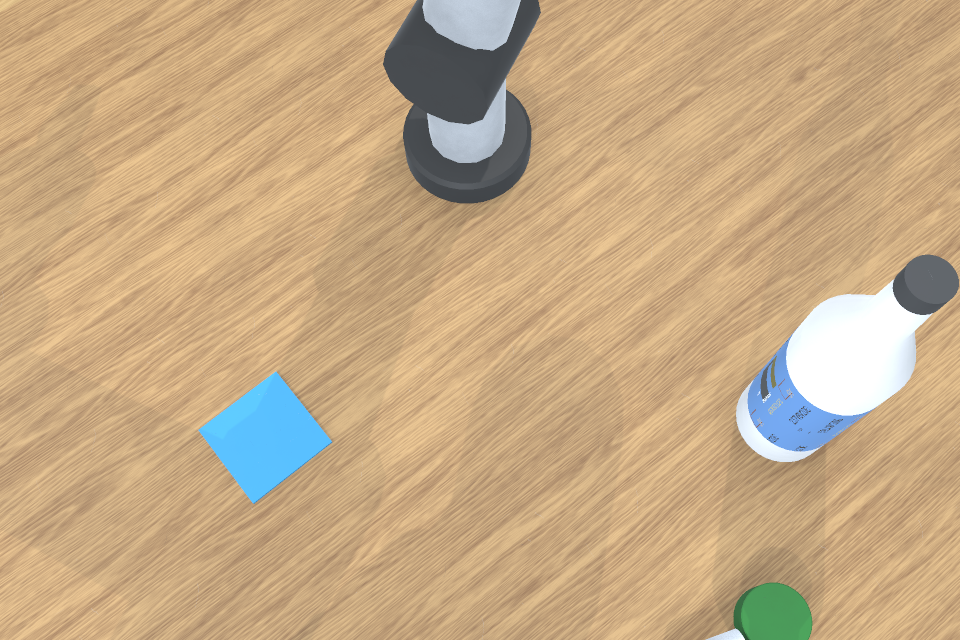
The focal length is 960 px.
Tell me if the tile at <265, 437> is nearer to the camera than 200 centimeters.
1. Yes
2. No
1. Yes
Camera-to-bottle at <842, 363> range?
1. 44 centimeters
2. 62 centimeters
2. 62 centimeters
Depth reading at the surface at <865, 79>?
1. 38 centimeters
2. 24 centimeters
3. 94 centimeters
4. 60 centimeters
3. 94 centimeters
Is the surface at <520, 154> less than 40 centimeters from the camera?
1. No
2. Yes
1. No
